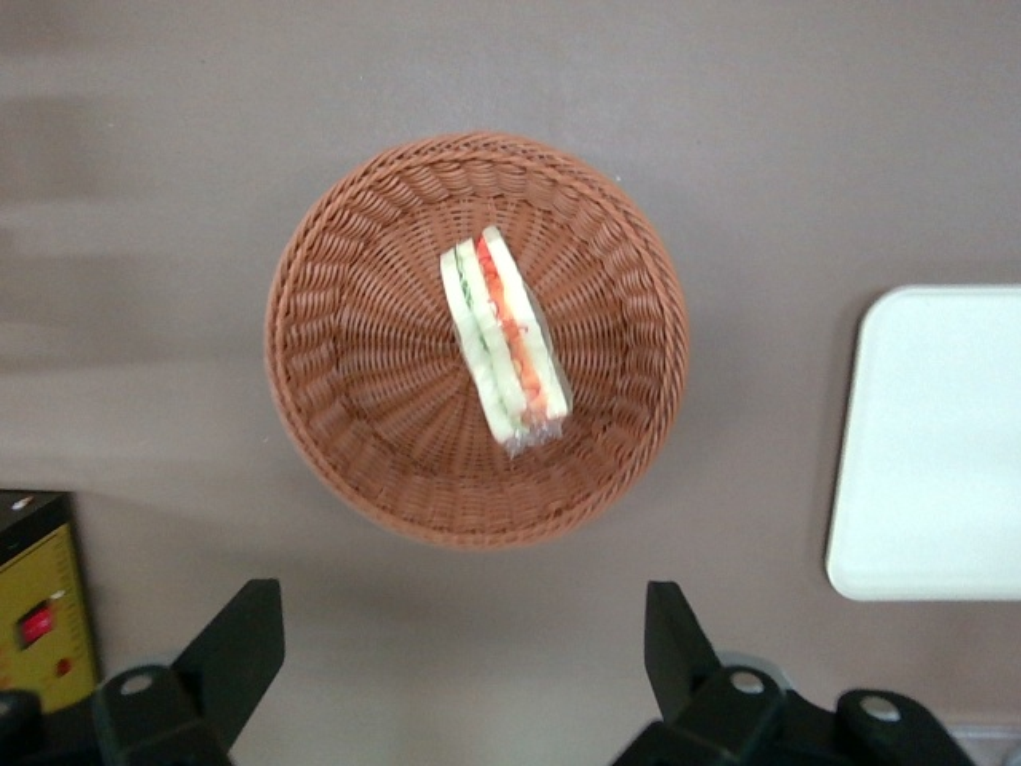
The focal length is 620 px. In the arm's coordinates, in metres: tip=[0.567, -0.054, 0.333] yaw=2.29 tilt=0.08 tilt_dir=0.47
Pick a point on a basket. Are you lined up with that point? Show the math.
Basket: pixel (359, 433)
Going straight down, the gripper lands at: (499, 393)
Offset right in the picture ~ -0.115 m
Offset up in the picture ~ -0.056 m
Picture right, in the arm's axes = (cos(yaw), sin(yaw)) = (cos(2.29), sin(2.29)) = (-0.659, 0.752)
Picture up, in the arm's axes = (-sin(yaw), cos(yaw)) = (-0.752, -0.659)
Move = offset right * picture right + offset up * picture up = -0.115 * (-0.659, 0.752) + (-0.056) * (-0.752, -0.659) = (0.118, -0.050) m
New position = tip + move = (0.567, -0.054) + (0.118, -0.050) = (0.685, -0.104) m
Length of the move = sqrt(0.118**2 + (-0.050)**2) = 0.128 m
Lined up (within 0.02 m)? 0.128 >= 0.02, so no
